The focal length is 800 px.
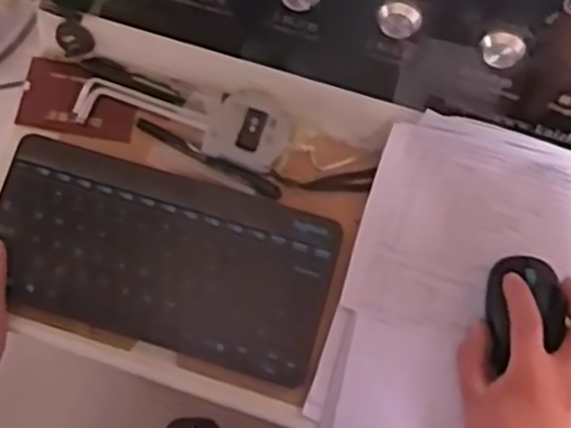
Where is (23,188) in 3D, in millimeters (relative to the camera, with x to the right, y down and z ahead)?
(-217, -21, 649)

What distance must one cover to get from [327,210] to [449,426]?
192 millimetres

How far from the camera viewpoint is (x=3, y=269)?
62.8 centimetres

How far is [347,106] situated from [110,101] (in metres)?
0.21

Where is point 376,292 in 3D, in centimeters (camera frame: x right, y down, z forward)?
(7.2, 6.3, 65.6)

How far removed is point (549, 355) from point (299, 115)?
27.8cm

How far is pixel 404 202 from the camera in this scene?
66.4 centimetres

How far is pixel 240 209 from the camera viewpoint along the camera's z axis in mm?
657

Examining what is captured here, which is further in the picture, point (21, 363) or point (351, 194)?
point (21, 363)

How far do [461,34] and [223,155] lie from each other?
0.21 meters

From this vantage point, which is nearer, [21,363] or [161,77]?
[161,77]

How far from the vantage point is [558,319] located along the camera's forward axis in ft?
2.08

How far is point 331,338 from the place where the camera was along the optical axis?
2.138ft

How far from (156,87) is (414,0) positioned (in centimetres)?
24.6

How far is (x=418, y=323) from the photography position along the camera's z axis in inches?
25.77

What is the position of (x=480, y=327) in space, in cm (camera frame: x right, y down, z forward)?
(15.3, 8.8, 65.0)

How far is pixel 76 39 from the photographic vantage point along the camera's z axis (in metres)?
0.67

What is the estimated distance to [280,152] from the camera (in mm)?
657

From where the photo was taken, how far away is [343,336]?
650 mm

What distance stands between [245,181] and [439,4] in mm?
216
